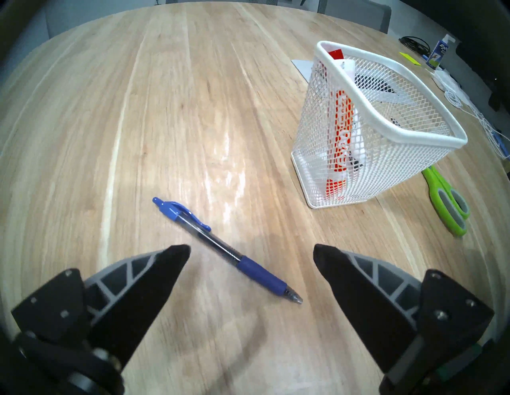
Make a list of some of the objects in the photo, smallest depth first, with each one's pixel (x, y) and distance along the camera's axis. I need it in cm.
1. white mesh basket: [334, 134], 12.6 cm
2. blue pen: [176, 212], 15.1 cm
3. black coiled cable: [422, 51], 72.2 cm

